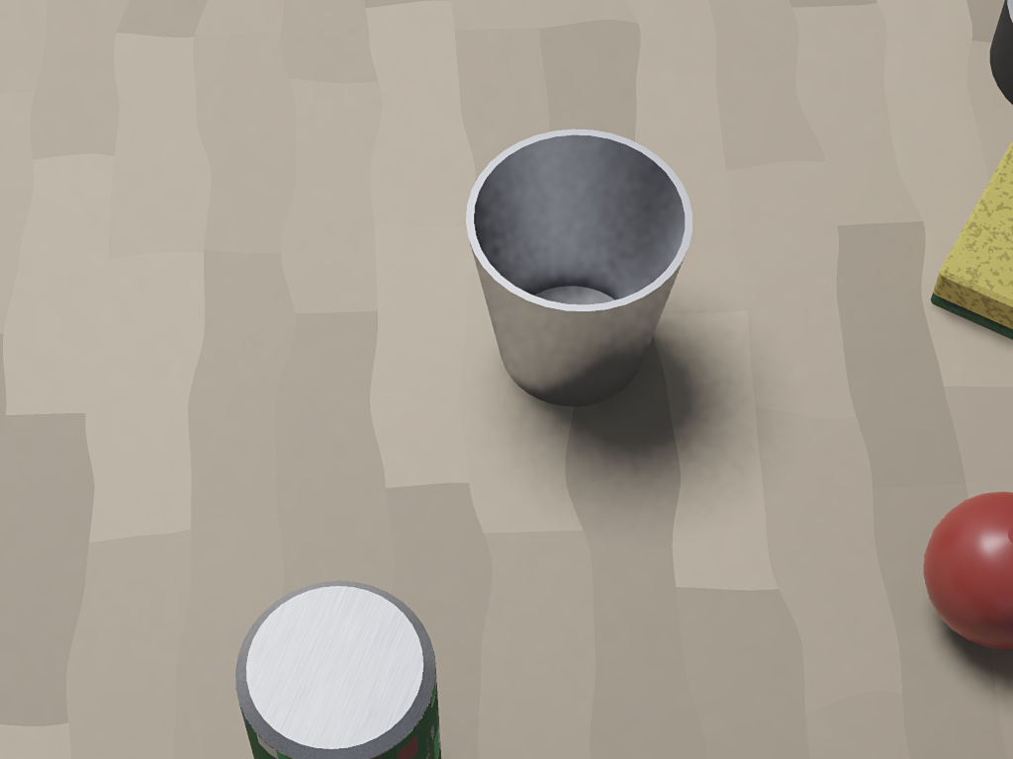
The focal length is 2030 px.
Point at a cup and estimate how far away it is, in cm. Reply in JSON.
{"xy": [577, 251], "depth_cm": 87.4}
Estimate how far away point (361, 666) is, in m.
0.665
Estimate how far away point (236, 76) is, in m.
0.958
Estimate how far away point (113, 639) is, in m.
0.803
